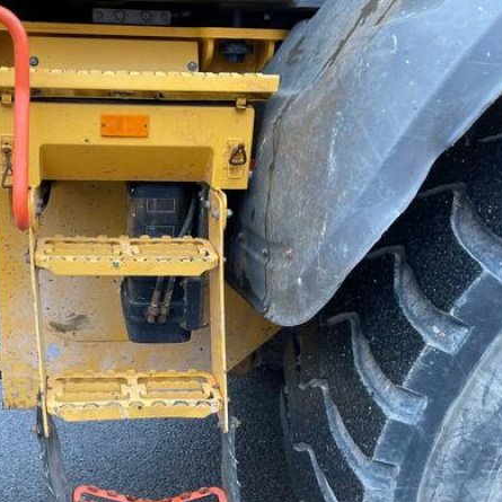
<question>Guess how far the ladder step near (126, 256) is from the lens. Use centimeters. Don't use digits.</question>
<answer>two hundred fourteen centimetres</answer>
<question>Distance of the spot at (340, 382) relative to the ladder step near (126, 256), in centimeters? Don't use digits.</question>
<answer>fifty-three centimetres</answer>
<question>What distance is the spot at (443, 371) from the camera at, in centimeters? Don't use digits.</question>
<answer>one hundred ninety-one centimetres</answer>
